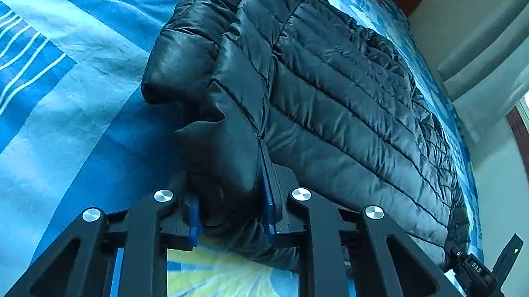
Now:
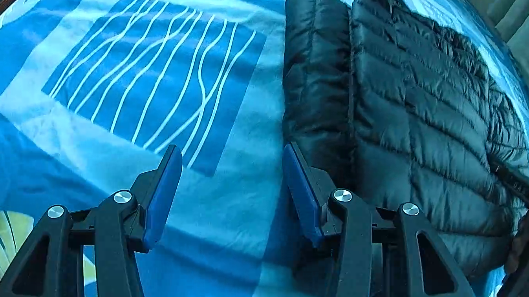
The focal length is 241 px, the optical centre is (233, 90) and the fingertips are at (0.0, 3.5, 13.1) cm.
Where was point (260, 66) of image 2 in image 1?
[40, 109]
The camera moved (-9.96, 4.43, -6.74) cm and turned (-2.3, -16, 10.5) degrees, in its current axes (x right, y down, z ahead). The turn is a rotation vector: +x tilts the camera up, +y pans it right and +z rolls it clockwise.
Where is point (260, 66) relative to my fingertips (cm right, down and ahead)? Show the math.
In image 1: (40, 109)
Lens distortion: too large to triangulate
Depth: about 20.3 cm
Right of the camera = (x - centre x) * depth / focal length = (260 - 233) * 20.3 / 241 = 2.3 cm
Down from the camera = (y - centre y) * depth / focal length = (66 - 90) * 20.3 / 241 = -2.0 cm
Offset = (right, down, depth) - fingertips = (2.3, -2.0, 20.3) - (0.0, 3.5, 13.1) = (2.3, -5.5, 7.2) cm
Between the fingers? no
